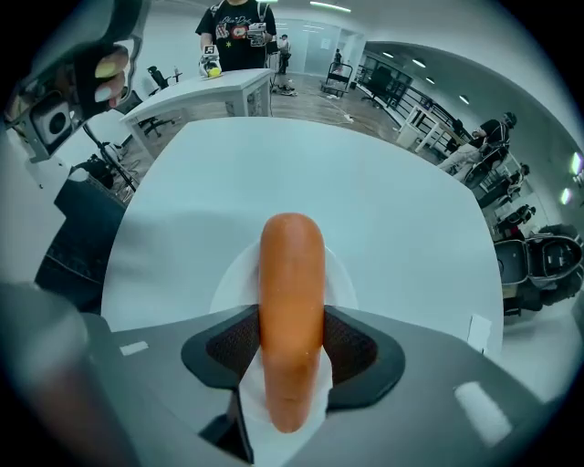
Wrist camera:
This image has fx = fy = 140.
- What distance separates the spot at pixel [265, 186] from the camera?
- around 16.3 cm
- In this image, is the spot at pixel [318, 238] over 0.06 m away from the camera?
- yes
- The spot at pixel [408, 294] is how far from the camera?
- around 13.1 cm
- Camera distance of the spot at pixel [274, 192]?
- around 16.0 cm
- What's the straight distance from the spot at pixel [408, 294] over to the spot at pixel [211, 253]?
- around 22.8 cm
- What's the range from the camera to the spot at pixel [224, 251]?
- around 12.7 cm
